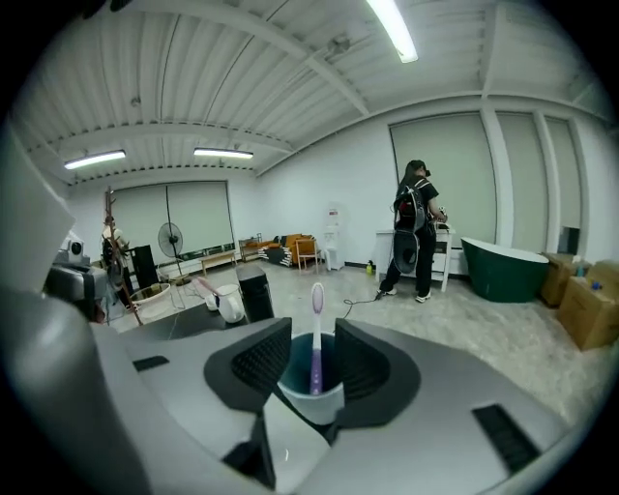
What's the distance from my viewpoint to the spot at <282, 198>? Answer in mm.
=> approx. 3870 millimetres
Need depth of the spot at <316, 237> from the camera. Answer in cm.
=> approx. 339.7 centimetres
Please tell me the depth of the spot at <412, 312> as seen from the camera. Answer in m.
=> approx. 1.265 metres
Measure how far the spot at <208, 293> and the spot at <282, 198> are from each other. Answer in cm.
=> approx. 292.2 centimetres
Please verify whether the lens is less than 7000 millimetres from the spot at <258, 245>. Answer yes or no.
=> yes
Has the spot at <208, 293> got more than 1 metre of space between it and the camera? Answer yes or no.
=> yes
